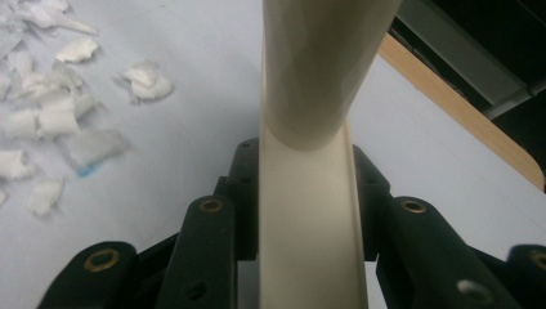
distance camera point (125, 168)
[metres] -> 0.143 metres.
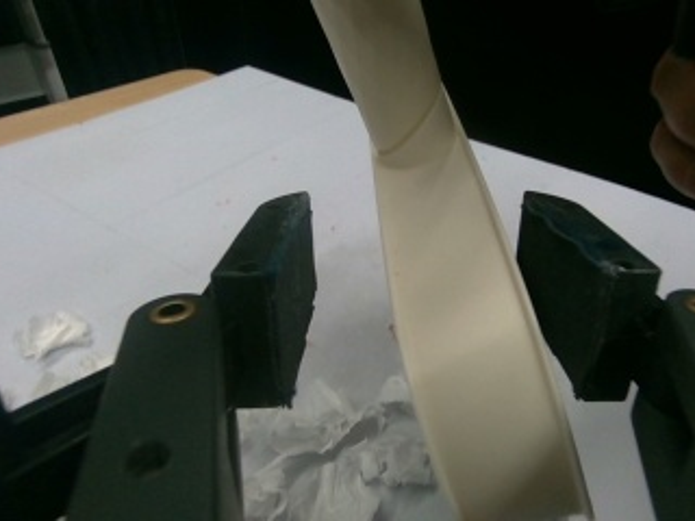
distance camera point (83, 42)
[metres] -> 1.558 metres.
